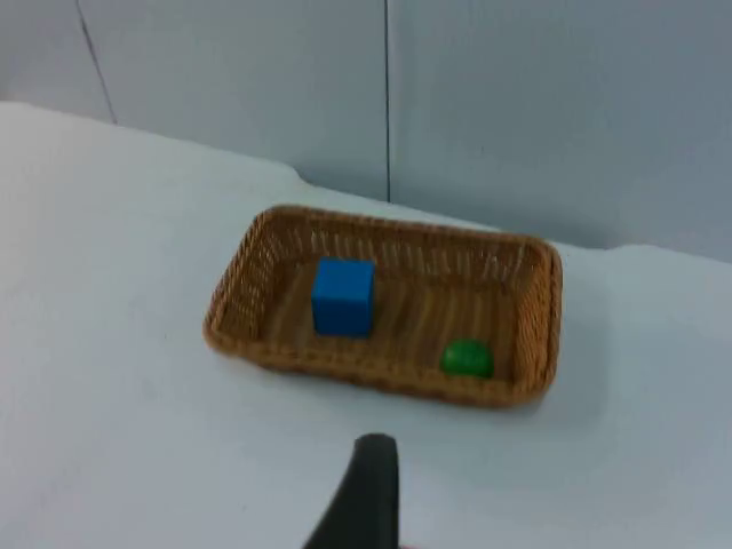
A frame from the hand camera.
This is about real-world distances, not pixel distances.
Input: How much is the distance from the spot at pixel column 730, row 71 to the spot at pixel column 156, row 263? No need to be exact.
Output: roughly 57 cm
Input: How much is the distance from the spot at pixel column 428, row 126 to the spot at pixel column 63, row 324? No need to be exact.
Output: roughly 42 cm
Input: How much is the distance from the spot at pixel column 376, row 261 to the spot at pixel column 141, row 63? No need to be exact.
Output: roughly 41 cm
Input: Is it the case that the spot at pixel column 141, row 63 lies farther from the camera than the spot at pixel column 376, row 261?
Output: yep
Input: Between the spot at pixel column 730, row 71 and the spot at pixel column 63, row 324, what's closest to the camera?
Output: the spot at pixel column 730, row 71
Input: Estimate depth: the spot at pixel column 428, row 126. No need to be exact.
Output: roughly 75 cm
